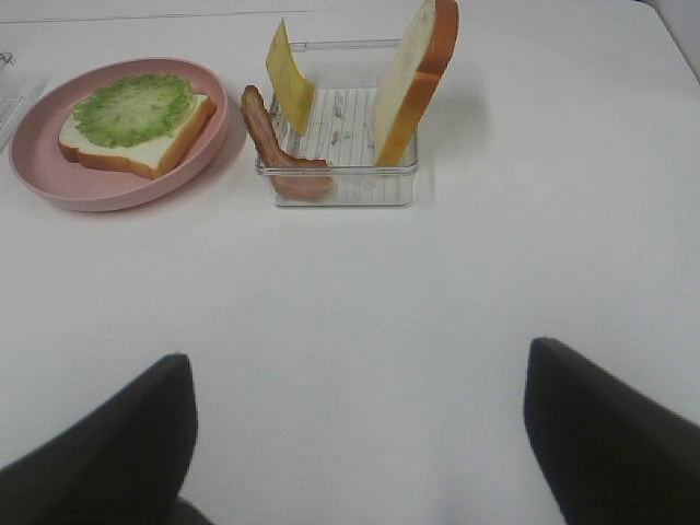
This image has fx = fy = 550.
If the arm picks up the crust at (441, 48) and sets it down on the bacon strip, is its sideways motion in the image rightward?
no

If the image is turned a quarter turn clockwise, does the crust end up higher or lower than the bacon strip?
lower

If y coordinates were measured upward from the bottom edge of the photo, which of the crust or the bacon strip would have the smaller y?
the bacon strip

